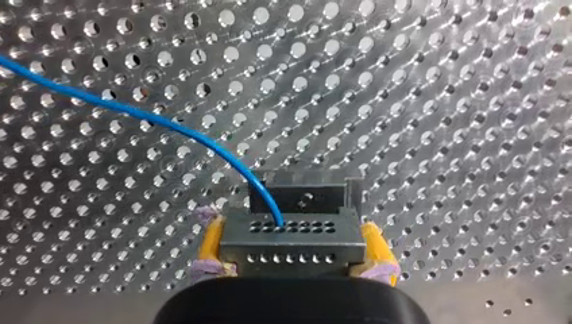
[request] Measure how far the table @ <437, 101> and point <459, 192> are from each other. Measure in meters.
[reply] approx 0.067 m
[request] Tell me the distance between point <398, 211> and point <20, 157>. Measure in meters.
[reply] Best guess: 0.261 m.
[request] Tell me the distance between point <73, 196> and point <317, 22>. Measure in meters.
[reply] ~0.204 m
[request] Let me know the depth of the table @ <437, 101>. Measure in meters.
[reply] That's 0.251 m.
